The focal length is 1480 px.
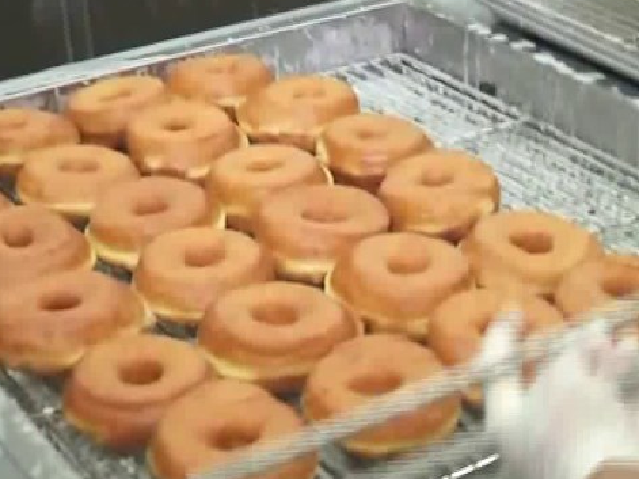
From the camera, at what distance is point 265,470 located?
86cm

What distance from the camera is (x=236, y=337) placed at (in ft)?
3.78

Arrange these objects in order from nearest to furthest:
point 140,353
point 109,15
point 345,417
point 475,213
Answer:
point 345,417 < point 140,353 < point 475,213 < point 109,15

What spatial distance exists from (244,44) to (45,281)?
0.52 m

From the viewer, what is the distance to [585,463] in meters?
0.83

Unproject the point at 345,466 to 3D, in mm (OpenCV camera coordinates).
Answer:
(19, 163, 1069)

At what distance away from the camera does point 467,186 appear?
138 cm

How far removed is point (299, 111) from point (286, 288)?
348 millimetres

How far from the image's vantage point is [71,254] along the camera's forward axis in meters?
1.30

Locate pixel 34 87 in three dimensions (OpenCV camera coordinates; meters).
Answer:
(-0.30, -0.16, 1.59)

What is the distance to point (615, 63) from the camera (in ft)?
4.94

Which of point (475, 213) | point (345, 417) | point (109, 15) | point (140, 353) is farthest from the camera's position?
point (109, 15)

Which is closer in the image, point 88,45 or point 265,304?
point 265,304

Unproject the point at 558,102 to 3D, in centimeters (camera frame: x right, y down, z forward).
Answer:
(25, -14, 152)

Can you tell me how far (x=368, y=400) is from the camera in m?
1.07

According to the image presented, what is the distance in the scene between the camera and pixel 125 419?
1.07 m

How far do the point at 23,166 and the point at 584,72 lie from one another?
58 cm

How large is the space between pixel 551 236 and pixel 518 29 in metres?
0.40

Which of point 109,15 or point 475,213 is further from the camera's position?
point 109,15

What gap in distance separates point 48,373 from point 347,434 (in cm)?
38

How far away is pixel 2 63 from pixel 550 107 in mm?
813

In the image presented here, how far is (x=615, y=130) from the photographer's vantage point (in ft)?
4.78

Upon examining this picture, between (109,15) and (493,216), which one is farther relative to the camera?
(109,15)
